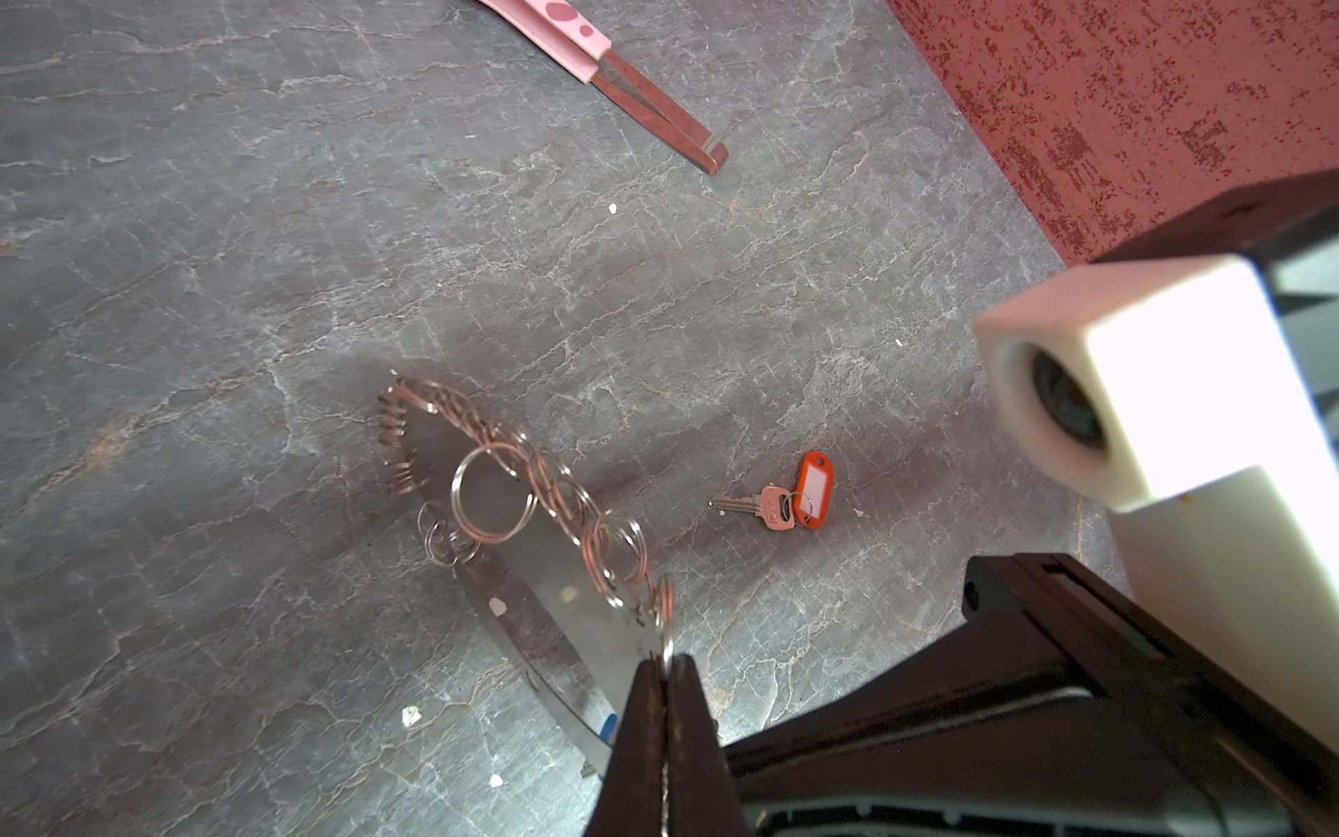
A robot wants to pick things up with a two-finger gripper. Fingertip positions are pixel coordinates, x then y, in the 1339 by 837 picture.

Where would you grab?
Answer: [[522, 730], [570, 662]]

